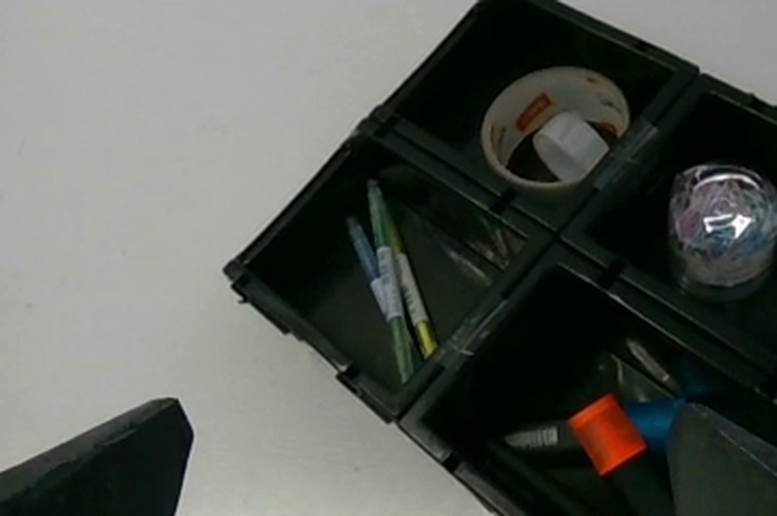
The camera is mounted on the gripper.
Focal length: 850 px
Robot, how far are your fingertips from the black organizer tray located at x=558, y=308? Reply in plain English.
Straight-line range from the fingertips to the black organizer tray located at x=558, y=308: 288 millimeters.
